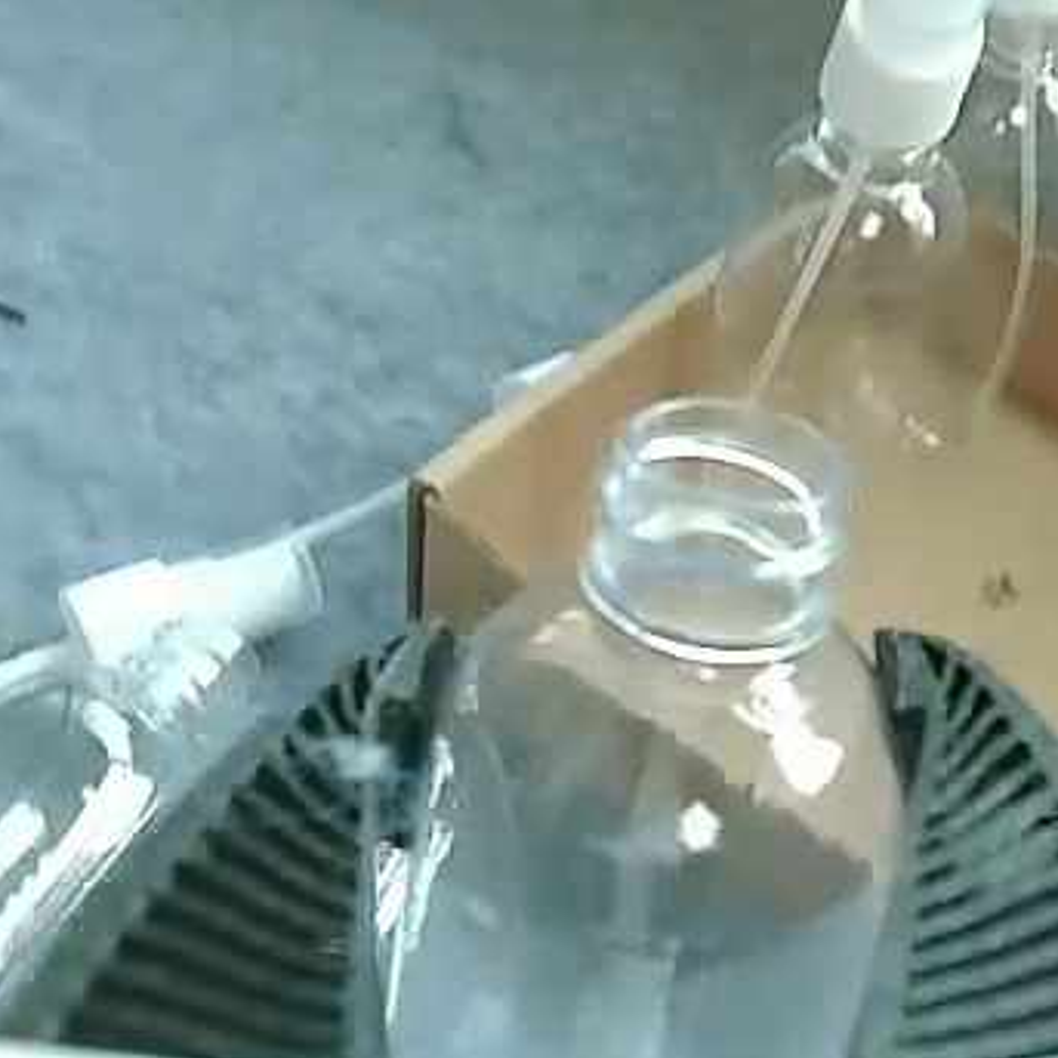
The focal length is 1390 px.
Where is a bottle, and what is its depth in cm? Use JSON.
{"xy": [658, 837], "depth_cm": 10.3}
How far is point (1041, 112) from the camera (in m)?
0.266
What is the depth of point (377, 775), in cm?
10.3
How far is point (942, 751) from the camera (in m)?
0.103
